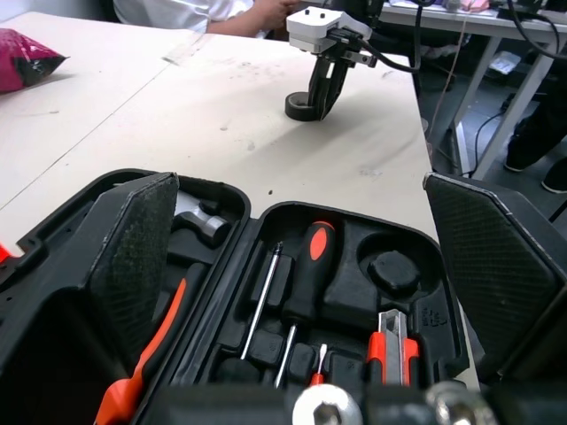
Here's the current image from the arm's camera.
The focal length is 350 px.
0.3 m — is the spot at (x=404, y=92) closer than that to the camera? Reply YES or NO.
NO
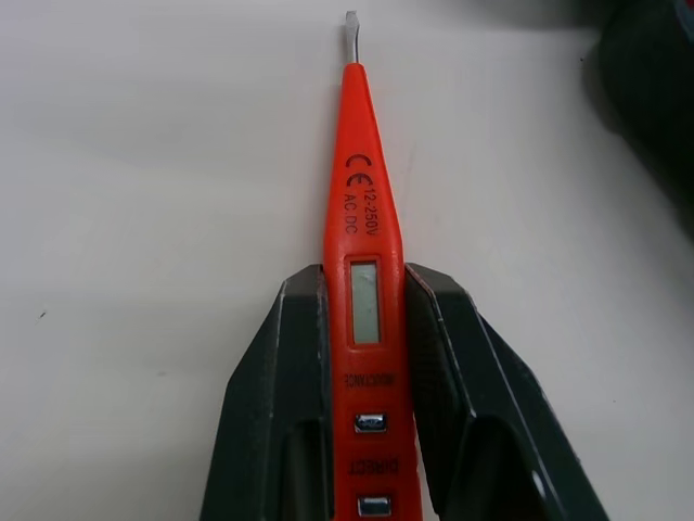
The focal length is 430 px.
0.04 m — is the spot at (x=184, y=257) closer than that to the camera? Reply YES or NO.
NO
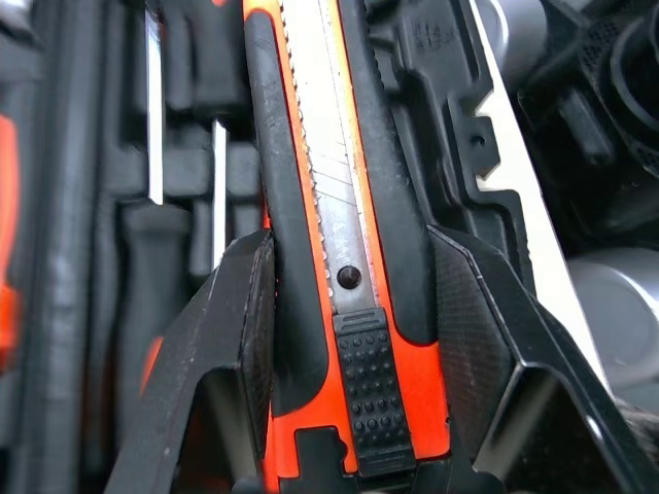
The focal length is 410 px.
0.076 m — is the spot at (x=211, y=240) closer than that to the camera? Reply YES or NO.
NO
